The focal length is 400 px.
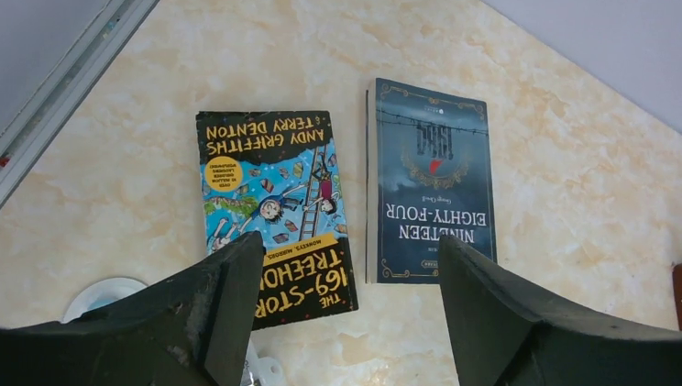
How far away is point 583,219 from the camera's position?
48.6 cm

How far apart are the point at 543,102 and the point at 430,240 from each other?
0.264m

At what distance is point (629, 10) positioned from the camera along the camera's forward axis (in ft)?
1.474

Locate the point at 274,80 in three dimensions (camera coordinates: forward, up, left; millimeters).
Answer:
(412, 117, 69)

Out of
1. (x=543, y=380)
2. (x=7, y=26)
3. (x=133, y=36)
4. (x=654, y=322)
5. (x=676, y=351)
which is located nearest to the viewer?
(x=676, y=351)

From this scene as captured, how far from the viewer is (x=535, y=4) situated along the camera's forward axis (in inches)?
19.26

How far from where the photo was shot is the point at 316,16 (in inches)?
17.43

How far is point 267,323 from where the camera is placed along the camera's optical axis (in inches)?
13.36

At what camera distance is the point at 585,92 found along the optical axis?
534 millimetres

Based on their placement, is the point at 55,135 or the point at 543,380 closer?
the point at 543,380

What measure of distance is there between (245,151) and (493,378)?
1.029ft

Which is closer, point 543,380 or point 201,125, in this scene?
point 543,380

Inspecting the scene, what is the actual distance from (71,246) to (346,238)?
23.5cm

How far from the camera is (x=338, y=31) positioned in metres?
0.446

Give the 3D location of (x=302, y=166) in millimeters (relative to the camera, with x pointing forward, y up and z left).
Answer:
(381, 25, 36)

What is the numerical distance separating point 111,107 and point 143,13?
0.363 feet

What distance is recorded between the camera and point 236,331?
116 millimetres

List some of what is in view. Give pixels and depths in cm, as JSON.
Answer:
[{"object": "Treehouse paperback", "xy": [273, 212], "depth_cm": 36.2}]
